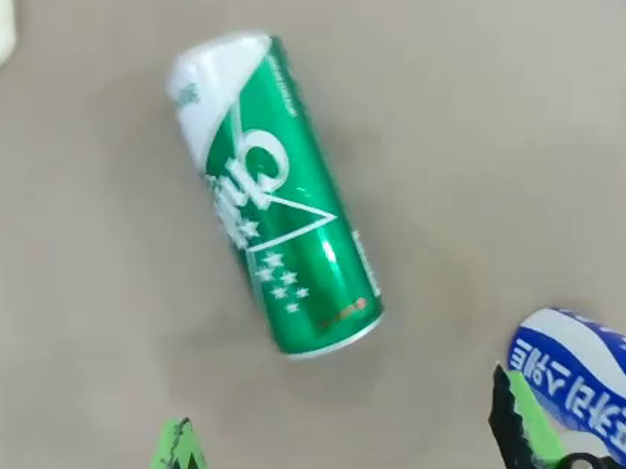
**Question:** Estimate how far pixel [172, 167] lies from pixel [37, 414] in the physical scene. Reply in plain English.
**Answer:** The distance is about 0.153 meters.

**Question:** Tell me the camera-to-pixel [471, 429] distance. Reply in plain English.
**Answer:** Close to 0.280 meters.

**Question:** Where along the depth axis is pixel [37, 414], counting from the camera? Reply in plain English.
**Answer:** Approximately 0.254 meters.

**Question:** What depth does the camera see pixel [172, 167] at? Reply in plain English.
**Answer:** Maybe 0.252 meters.

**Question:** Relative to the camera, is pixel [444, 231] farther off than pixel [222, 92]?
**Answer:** yes

